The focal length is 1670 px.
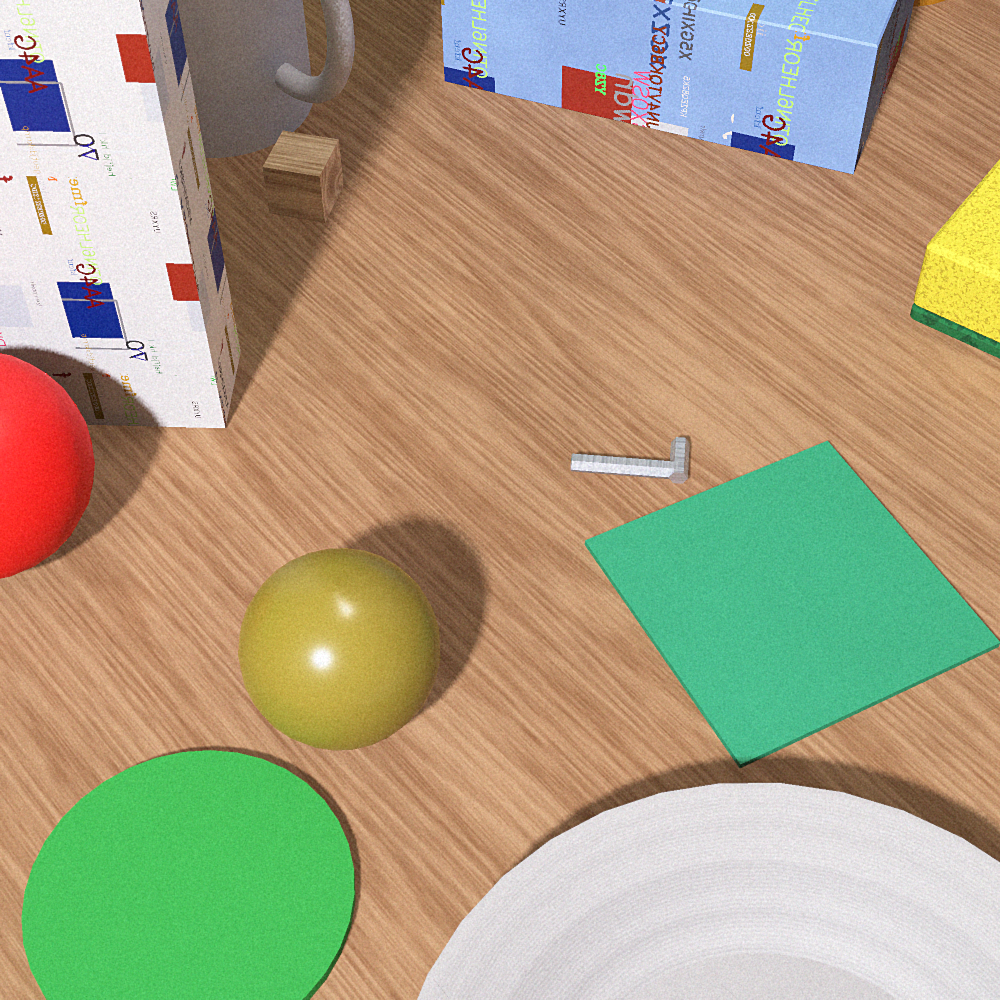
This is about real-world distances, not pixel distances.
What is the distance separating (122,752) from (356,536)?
0.10 m

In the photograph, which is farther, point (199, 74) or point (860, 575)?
point (199, 74)

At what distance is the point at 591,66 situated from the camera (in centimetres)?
65.4

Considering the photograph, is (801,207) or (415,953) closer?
(415,953)

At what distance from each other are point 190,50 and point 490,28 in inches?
4.69

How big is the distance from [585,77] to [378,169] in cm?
9.0

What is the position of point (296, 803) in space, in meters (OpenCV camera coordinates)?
(-0.057, 0.085, 0.468)

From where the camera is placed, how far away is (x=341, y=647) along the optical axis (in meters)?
0.44

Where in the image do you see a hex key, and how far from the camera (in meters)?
(638,466), 0.546 meters

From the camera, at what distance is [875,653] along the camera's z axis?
1.643 feet

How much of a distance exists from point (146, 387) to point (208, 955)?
0.20m

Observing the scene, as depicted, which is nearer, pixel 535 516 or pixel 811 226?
pixel 535 516

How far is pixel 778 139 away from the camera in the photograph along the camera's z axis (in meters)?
0.65

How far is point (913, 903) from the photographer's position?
437 millimetres

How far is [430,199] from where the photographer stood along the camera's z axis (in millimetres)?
640

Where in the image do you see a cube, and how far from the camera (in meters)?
(303,176), 0.617 meters

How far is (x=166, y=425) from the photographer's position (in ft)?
1.85

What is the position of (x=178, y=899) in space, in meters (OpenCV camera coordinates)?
(-0.086, 0.107, 0.450)

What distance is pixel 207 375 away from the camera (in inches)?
21.45
